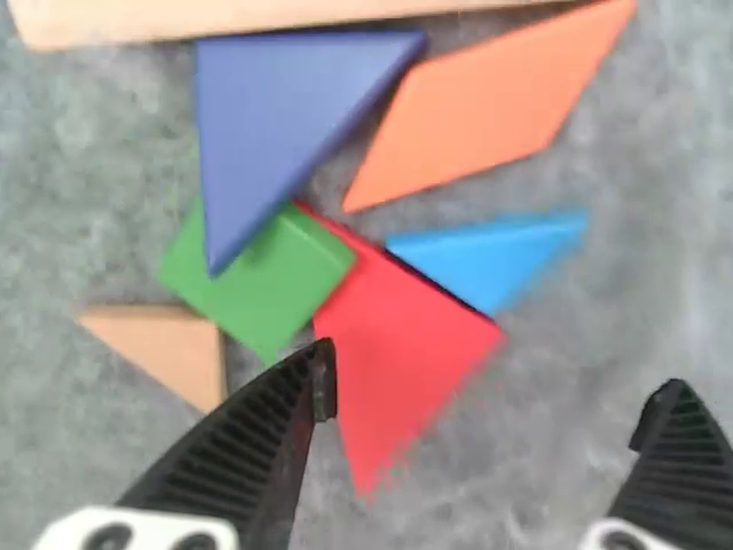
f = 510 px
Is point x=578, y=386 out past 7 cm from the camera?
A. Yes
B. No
A
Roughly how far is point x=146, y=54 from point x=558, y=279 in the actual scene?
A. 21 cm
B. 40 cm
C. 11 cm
C
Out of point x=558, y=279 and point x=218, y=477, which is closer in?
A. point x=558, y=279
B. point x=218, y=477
B
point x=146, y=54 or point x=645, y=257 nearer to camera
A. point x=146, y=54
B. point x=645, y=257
A
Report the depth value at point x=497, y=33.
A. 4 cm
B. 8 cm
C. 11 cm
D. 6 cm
C
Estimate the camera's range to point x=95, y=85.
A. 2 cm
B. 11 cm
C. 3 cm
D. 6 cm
B
